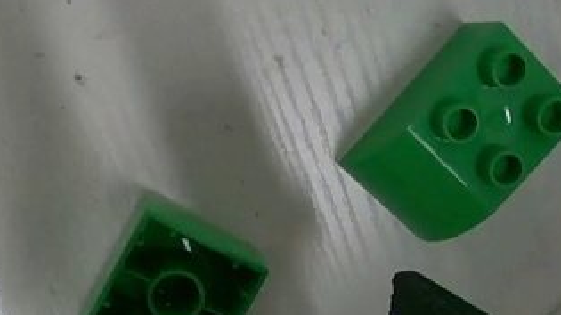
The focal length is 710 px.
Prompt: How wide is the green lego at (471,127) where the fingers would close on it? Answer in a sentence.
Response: Edge to edge, the green lego at (471,127) spans 3.5 centimetres.

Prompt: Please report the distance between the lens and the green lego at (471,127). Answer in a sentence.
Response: Measured from the camera, the green lego at (471,127) is 15.9 centimetres away.

